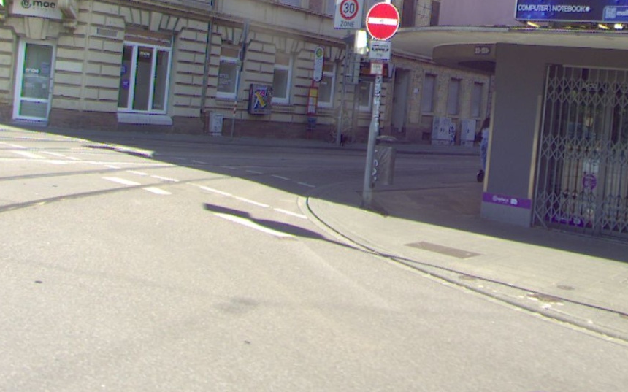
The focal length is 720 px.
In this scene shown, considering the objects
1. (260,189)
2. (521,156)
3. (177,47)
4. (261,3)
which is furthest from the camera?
(261,3)

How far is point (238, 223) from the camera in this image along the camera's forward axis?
9.16 m

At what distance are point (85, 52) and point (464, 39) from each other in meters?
13.9

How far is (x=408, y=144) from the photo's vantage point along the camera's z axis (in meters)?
33.8

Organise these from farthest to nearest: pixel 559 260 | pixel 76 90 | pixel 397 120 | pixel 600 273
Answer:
pixel 397 120 → pixel 76 90 → pixel 559 260 → pixel 600 273

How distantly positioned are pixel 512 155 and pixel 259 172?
571 centimetres

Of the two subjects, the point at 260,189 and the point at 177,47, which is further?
the point at 177,47

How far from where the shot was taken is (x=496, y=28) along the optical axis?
37.4ft

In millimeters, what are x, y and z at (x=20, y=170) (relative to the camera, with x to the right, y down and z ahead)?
(-4346, -416, 11759)

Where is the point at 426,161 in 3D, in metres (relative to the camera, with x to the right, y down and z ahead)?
(3.96, -1.13, 24.95)

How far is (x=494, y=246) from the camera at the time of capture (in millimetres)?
9513

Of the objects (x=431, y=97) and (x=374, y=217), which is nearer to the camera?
(x=374, y=217)

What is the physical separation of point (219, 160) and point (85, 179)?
5.85 m

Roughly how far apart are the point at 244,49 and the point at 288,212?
14060 mm

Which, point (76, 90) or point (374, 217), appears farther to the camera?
point (76, 90)

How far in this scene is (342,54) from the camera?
2997 centimetres

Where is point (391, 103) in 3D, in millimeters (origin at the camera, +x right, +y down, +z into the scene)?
(3566, -4098, 32910)

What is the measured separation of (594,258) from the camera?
360 inches

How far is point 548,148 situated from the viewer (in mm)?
11015

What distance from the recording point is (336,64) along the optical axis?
30.2 m

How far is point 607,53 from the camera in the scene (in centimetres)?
1019

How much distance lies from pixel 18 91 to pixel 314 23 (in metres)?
11.1

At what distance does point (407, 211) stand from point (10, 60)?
1452 centimetres
